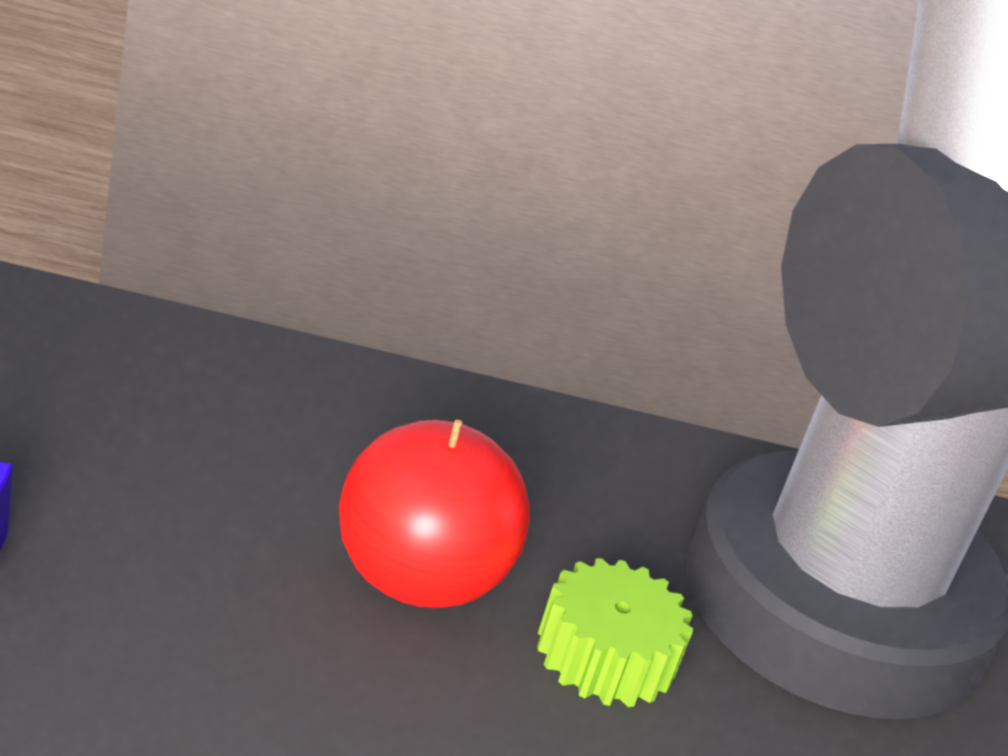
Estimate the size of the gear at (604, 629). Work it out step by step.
Physical size ≈ 5.0 cm
Edges: (545, 609), (682, 655)
Size in the image = √((682 - 545)² + (655 - 609)²) = 145 px
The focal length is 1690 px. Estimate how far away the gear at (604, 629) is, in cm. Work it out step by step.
Distance from the camera = focal length · physical size / size in the image = 1690 · 5.0 / 145 = 58.3 cm
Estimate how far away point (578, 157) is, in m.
1.736
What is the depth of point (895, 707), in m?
0.605
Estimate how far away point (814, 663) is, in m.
0.598
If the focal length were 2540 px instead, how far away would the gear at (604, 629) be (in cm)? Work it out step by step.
Distance from the camera = focal length · physical size / size in the image = 2540 · 5.0 / 145 = 87.6 cm
